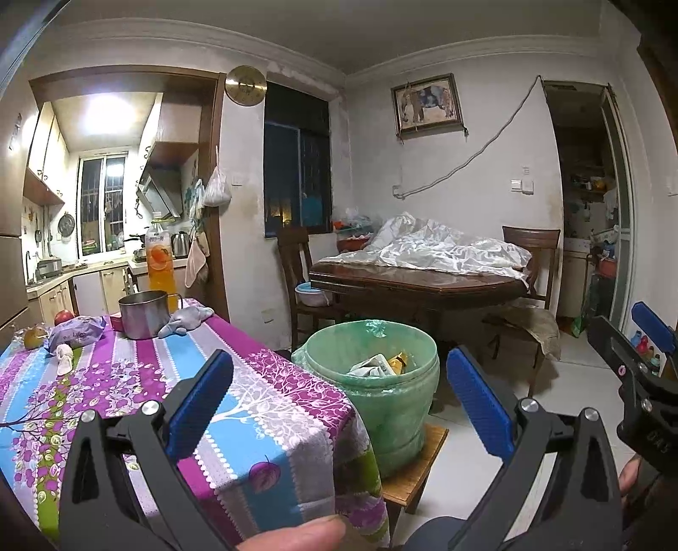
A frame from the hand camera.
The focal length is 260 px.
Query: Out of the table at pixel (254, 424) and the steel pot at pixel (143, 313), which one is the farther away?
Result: The steel pot
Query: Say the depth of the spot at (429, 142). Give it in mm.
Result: 1828 millimetres
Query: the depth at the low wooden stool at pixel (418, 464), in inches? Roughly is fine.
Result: 17 inches
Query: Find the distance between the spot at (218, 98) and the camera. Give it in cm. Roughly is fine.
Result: 132 centimetres
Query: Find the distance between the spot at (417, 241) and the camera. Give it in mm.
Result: 1514 millimetres
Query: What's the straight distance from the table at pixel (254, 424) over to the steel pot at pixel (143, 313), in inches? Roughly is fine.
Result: 16 inches
